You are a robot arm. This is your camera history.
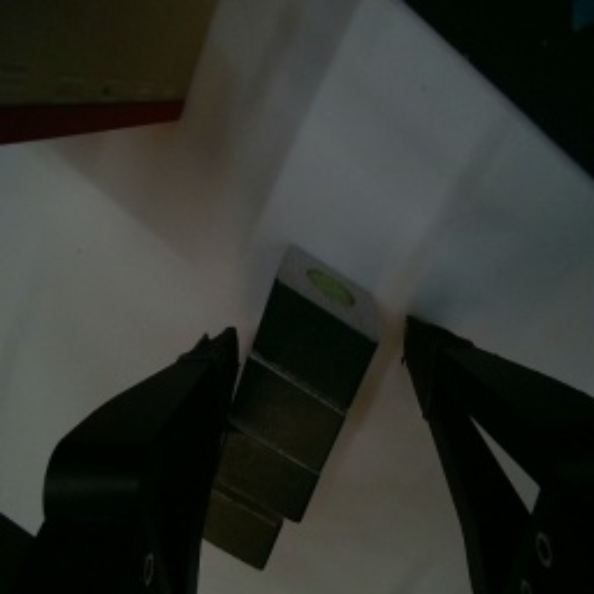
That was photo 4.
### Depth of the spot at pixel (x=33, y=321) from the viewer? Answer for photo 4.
18.6 centimetres.

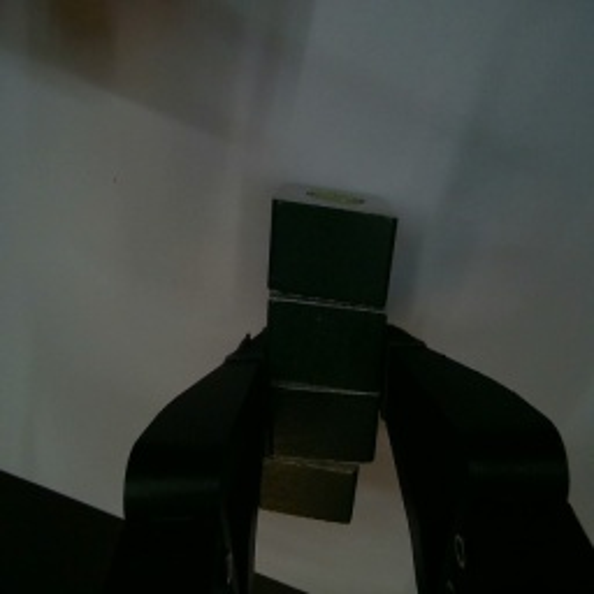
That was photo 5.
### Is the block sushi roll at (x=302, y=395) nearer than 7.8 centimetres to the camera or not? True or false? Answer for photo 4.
False.

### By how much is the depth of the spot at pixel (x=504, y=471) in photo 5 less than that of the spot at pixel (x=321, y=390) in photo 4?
5.6 centimetres.

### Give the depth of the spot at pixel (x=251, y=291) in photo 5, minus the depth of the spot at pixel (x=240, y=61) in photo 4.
2.8 centimetres.

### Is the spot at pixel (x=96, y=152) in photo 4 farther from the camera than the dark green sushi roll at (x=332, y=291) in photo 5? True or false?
True.

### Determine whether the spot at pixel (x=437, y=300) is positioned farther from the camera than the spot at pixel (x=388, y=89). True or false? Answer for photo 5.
True.

